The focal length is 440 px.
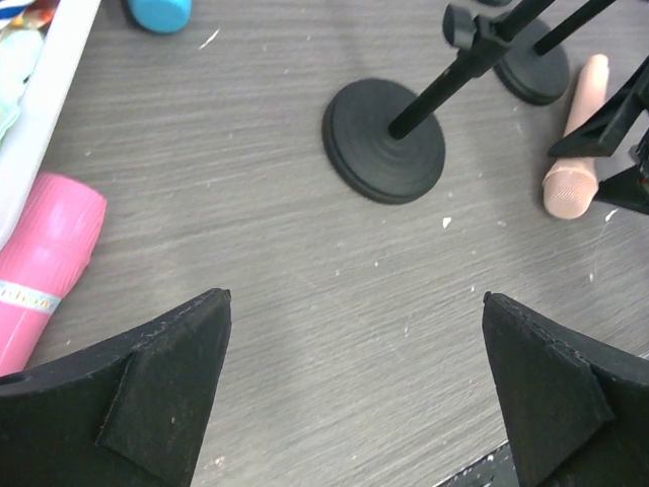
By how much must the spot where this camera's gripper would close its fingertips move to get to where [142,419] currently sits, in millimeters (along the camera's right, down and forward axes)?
(-48, 18, -56)

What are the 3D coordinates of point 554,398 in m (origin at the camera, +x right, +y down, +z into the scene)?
(0.049, 0.033, 0.089)

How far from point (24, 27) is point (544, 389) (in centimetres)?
27.7

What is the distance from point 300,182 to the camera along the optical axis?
338 mm

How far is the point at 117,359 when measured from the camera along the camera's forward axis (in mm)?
88

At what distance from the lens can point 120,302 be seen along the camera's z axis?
276 millimetres

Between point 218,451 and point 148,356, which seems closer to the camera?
point 148,356

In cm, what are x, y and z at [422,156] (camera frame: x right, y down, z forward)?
(8.3, -7.3, 36.5)

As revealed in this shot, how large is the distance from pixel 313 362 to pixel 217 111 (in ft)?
0.64

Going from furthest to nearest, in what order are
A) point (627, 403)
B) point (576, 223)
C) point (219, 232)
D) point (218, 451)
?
point (576, 223) > point (219, 232) > point (218, 451) > point (627, 403)

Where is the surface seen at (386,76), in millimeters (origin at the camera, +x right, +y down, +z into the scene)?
(57, -151, 394)

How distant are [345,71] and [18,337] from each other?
29.8cm

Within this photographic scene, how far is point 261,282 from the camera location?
0.31 m

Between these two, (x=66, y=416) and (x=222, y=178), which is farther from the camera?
(x=222, y=178)

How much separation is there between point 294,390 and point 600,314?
0.33 metres

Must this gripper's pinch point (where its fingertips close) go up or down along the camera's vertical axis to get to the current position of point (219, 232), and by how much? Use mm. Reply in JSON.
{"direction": "up", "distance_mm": 26}

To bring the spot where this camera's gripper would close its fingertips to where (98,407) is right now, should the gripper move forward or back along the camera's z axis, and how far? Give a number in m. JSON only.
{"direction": "back", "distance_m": 0.070}

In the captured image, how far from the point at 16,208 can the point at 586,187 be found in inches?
16.70

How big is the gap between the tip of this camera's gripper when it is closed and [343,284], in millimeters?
182

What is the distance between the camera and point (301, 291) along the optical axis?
31.7 cm

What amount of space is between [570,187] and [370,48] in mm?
226

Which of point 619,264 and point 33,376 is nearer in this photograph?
point 33,376

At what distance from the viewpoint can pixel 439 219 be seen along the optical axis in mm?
377

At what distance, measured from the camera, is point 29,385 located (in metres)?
0.07

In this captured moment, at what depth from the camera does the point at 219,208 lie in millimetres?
311

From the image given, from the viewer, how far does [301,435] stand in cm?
29.3

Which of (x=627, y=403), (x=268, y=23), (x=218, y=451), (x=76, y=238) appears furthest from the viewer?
(x=268, y=23)
